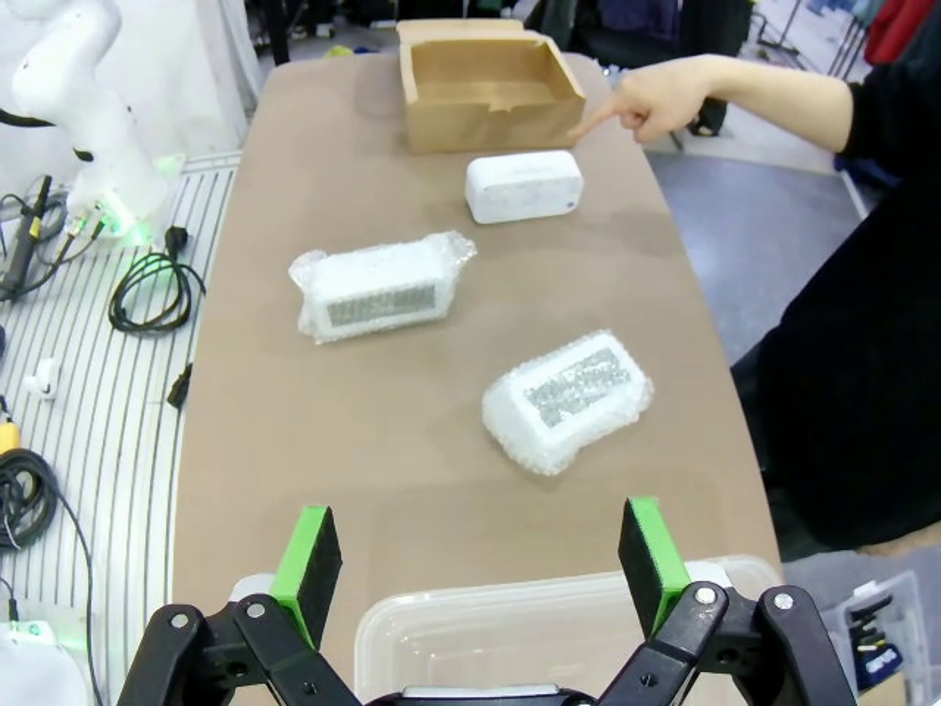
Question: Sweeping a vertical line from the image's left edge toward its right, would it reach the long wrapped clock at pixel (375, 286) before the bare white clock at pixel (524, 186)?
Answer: yes

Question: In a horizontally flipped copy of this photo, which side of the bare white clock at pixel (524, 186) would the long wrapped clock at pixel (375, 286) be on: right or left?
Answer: right

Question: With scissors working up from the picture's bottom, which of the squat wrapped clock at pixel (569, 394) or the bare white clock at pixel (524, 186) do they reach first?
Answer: the squat wrapped clock

